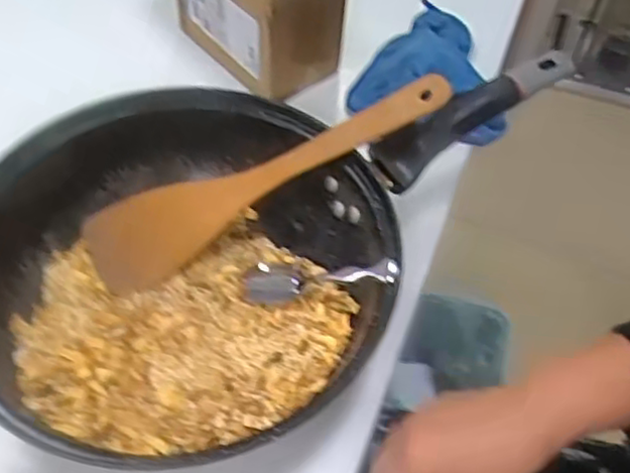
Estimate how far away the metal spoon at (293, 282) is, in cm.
53.0
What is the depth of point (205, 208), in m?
0.545
